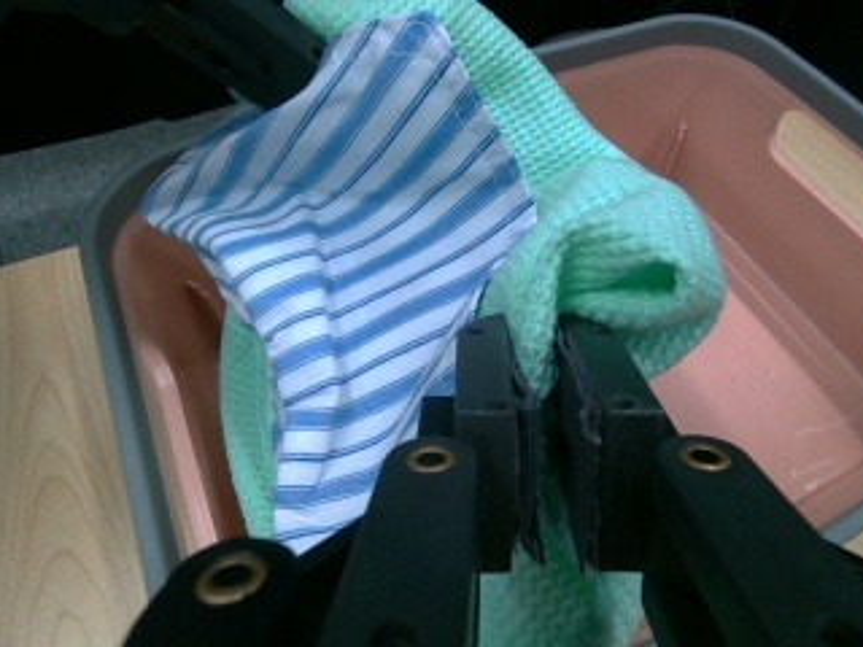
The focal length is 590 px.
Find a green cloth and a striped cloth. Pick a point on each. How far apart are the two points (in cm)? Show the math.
Green cloth: pixel (616, 262), depth: about 9.9 cm
Striped cloth: pixel (349, 208), depth: about 13.4 cm
Offset across the image: about 5.6 cm
Depth offset = 13.4 - 9.9 = 3.5 cm
Distance = sqrt(offset across the image^2 + depth offset^2) = sqrt(5.6^2 + 3.5^2) = 6.6 cm
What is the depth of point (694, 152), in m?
0.29
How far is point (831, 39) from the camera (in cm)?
126.4
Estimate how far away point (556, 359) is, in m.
0.10
